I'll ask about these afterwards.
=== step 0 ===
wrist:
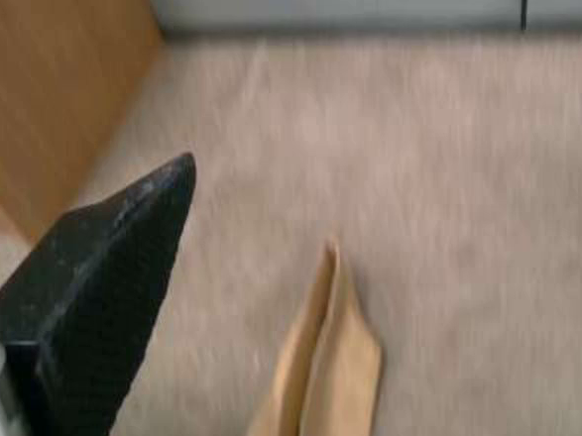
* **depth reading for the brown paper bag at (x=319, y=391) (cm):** 41.1
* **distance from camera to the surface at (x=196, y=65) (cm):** 75.1
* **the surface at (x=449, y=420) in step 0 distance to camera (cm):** 37.4
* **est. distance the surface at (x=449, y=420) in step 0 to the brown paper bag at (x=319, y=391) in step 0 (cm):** 10.7
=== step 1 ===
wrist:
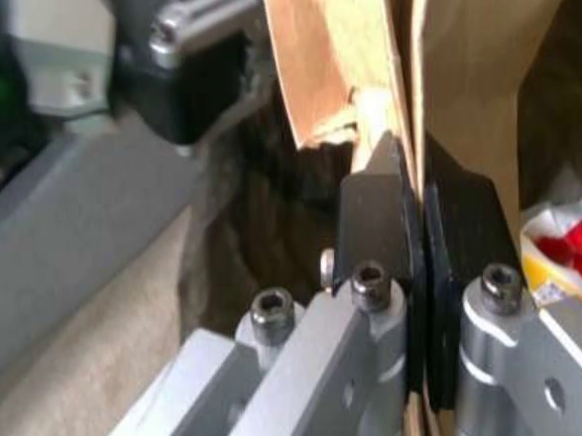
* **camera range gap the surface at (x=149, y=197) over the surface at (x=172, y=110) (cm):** 54.3
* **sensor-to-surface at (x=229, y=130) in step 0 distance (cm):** 65.7
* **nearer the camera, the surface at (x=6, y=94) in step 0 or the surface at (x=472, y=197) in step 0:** surface at (x=472, y=197) in step 0
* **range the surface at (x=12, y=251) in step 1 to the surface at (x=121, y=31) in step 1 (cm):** 59.9
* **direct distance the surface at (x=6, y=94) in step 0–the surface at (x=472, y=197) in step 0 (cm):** 51.5
